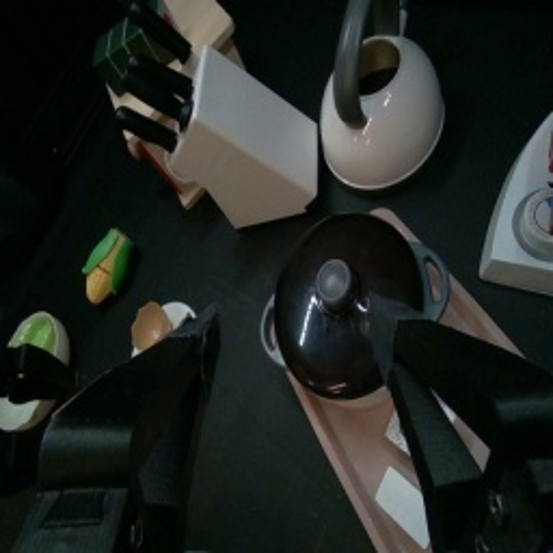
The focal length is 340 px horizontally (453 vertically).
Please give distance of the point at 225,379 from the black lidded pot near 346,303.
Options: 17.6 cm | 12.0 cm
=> 17.6 cm
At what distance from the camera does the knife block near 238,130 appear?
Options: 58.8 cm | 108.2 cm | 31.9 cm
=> 31.9 cm
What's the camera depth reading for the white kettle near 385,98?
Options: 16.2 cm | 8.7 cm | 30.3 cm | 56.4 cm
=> 30.3 cm
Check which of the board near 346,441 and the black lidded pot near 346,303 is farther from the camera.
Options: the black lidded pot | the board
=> the board
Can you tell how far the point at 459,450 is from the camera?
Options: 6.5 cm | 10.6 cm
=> 10.6 cm
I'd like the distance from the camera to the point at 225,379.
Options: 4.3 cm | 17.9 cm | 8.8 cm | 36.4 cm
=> 36.4 cm
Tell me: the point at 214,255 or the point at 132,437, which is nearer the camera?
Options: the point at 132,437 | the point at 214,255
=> the point at 132,437
